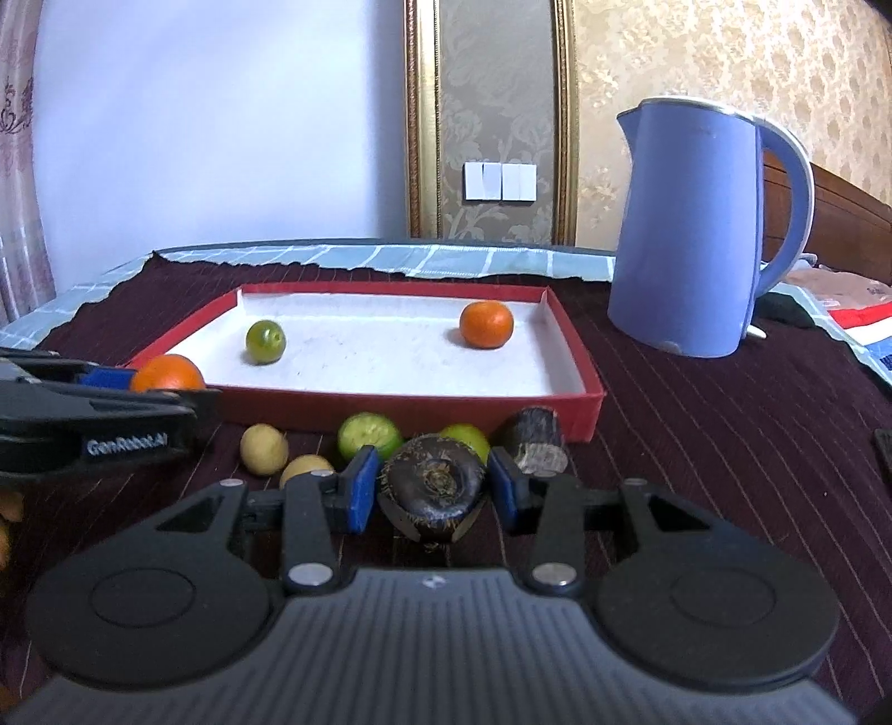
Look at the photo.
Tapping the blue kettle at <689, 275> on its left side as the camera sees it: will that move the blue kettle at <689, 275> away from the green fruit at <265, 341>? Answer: yes
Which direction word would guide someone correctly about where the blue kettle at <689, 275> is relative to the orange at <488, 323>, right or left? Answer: right
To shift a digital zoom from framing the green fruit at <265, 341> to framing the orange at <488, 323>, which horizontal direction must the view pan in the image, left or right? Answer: right
